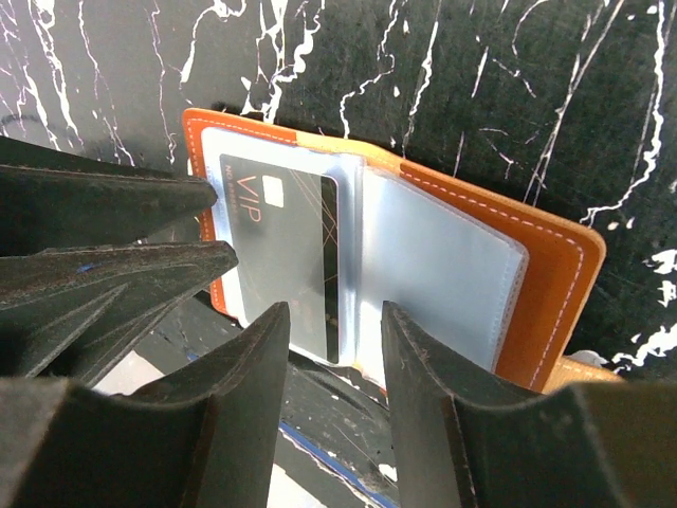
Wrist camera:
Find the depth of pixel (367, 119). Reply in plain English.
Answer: Close to 131 mm.
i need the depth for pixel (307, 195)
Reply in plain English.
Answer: Its depth is about 143 mm.
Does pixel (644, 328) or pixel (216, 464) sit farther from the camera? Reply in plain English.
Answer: Pixel (644, 328) is deeper.
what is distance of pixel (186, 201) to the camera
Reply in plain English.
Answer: That's 161 mm.
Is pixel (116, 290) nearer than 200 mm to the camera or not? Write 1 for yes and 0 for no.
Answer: 1
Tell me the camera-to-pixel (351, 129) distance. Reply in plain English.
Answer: About 136 mm.
